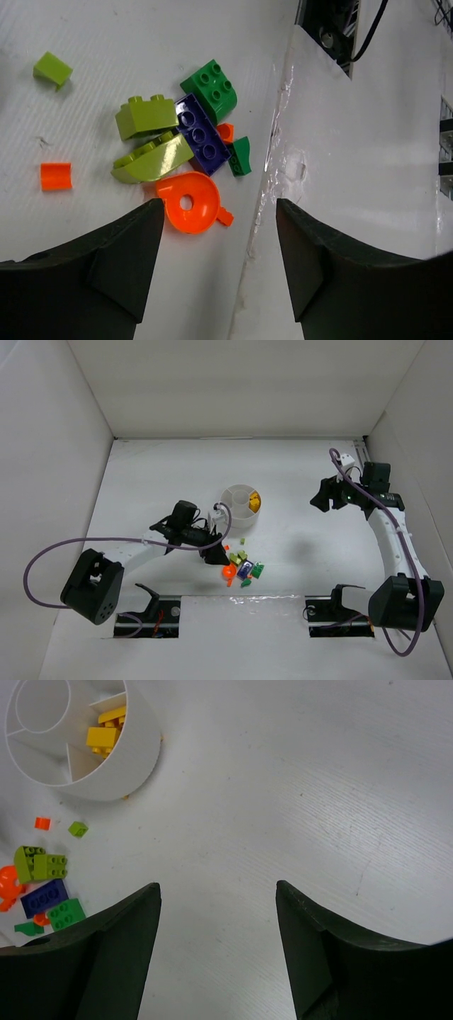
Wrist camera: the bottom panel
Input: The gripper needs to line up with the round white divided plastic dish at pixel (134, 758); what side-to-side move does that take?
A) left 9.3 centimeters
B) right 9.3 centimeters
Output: A)
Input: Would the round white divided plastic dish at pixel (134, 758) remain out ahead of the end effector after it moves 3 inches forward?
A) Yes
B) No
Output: A)
